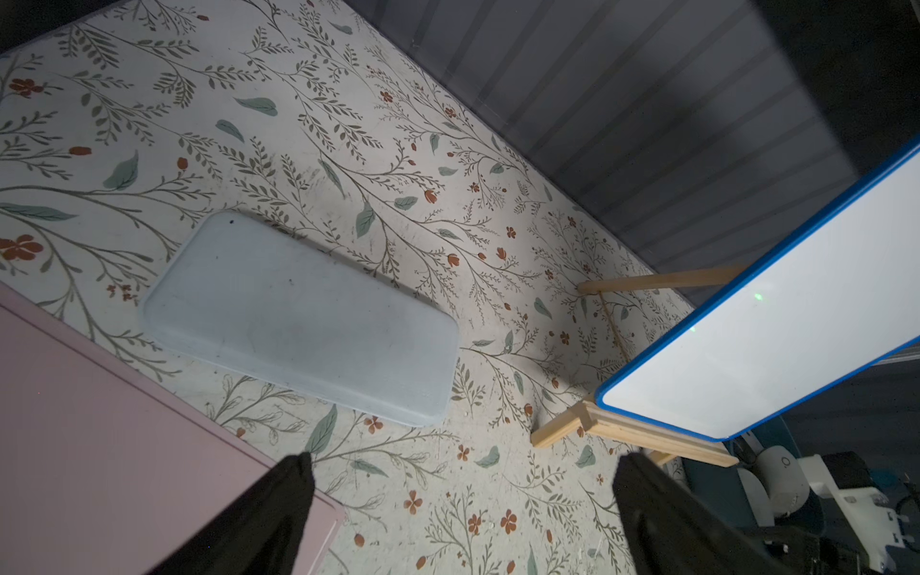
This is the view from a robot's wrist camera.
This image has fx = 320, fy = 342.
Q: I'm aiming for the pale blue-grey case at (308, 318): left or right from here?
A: Left
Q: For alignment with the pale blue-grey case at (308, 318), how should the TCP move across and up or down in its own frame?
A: 0.103 m left, 0.029 m down
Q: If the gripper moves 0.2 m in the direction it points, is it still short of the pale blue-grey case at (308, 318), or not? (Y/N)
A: N
